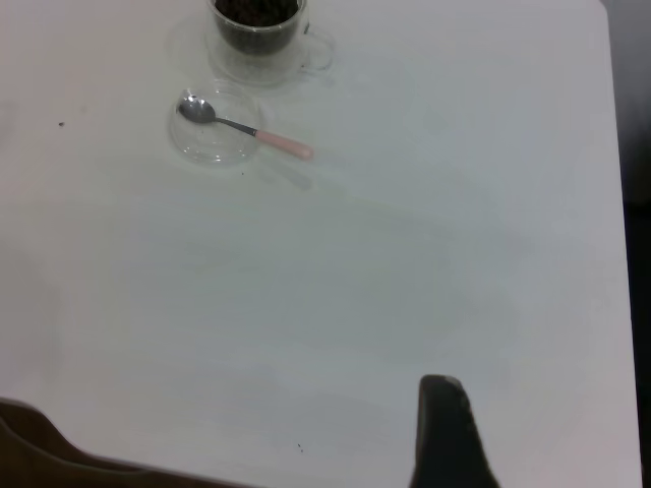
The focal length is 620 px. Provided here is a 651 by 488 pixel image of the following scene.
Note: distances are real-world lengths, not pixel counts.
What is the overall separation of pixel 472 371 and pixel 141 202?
30.4 cm

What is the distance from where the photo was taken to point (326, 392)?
46.4cm

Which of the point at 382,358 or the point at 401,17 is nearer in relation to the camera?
the point at 382,358

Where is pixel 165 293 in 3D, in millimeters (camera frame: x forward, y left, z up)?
(489, 122, -34)

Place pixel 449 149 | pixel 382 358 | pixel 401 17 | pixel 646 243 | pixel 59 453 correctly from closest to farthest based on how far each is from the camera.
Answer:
pixel 59 453
pixel 382 358
pixel 449 149
pixel 401 17
pixel 646 243

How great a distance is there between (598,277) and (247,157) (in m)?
0.323

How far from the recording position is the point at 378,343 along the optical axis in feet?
1.597

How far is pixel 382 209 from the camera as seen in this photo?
0.545 metres

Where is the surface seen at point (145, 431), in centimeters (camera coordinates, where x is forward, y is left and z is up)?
(43.9, 12.3, -12.8)

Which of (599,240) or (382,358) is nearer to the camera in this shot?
(382,358)

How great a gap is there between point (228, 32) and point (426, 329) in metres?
0.310

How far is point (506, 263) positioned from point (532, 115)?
0.569 ft

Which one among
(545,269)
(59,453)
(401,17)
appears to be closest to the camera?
(59,453)

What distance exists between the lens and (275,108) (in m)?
0.588

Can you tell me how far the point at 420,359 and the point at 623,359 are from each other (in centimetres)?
16.5

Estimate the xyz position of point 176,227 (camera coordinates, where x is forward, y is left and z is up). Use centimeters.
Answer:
(51.8, 12.0, 1.9)

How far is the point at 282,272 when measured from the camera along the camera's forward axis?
0.507 meters

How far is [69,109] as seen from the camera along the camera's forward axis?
0.563 metres

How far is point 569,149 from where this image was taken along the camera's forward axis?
1.960ft

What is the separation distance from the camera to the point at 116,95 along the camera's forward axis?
57.6 centimetres

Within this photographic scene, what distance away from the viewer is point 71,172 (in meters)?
0.533

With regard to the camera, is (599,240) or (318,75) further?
(318,75)
